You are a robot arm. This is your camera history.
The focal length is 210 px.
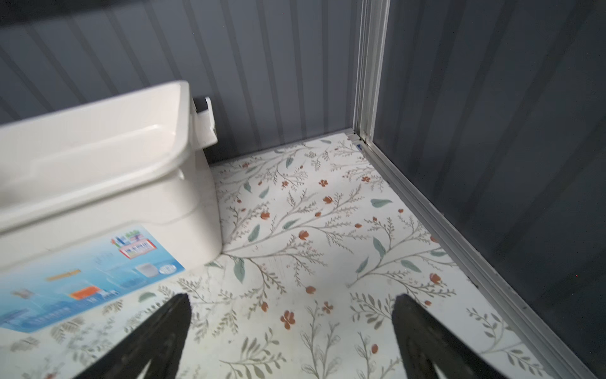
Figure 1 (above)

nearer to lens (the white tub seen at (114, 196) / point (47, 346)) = the white tub seen at (114, 196)
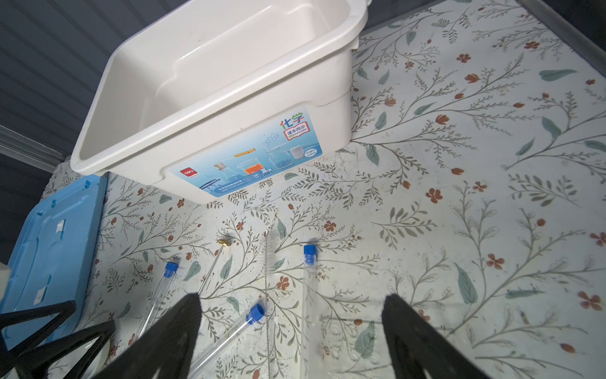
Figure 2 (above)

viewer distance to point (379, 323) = 22 centimeters
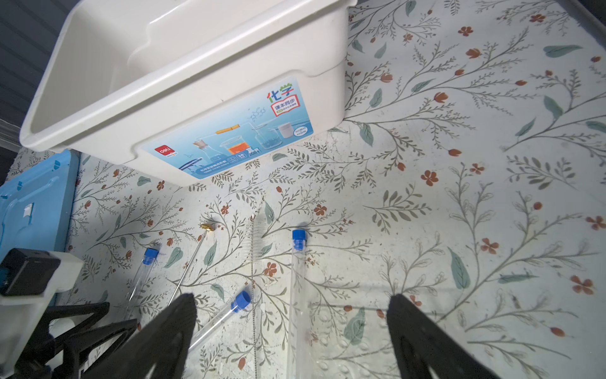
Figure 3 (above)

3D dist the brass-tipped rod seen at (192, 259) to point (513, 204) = 37 centimeters
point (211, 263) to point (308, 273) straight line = 13 centimeters
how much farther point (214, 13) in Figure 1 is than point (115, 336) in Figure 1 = 10 centimeters
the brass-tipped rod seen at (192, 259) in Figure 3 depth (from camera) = 29 centimeters
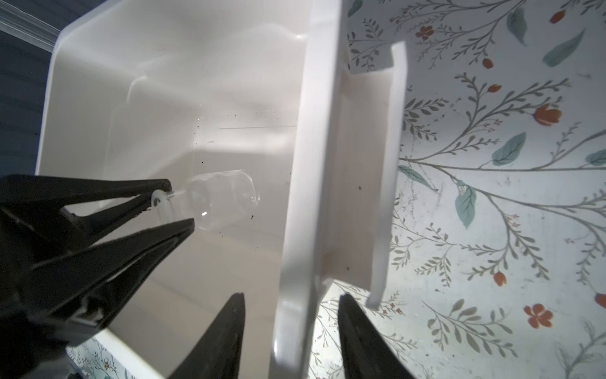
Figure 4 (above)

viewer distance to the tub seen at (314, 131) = 8 centimeters
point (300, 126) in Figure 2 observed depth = 25 centimeters
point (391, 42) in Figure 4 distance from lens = 24 centimeters
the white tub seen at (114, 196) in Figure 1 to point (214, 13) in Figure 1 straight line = 32 centimeters
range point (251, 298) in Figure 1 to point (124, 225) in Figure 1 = 15 centimeters
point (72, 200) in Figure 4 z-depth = 12 centimeters
